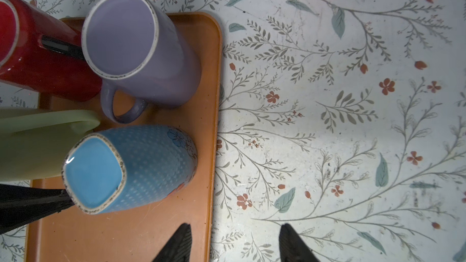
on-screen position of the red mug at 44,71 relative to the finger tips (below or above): above
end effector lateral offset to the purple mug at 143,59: left 7.5 cm
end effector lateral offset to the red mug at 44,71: left 20.3 cm
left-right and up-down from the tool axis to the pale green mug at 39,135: left 21.0 cm, up 0.4 cm
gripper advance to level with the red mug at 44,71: 13.4 cm
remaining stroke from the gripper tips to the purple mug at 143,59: 9.3 cm
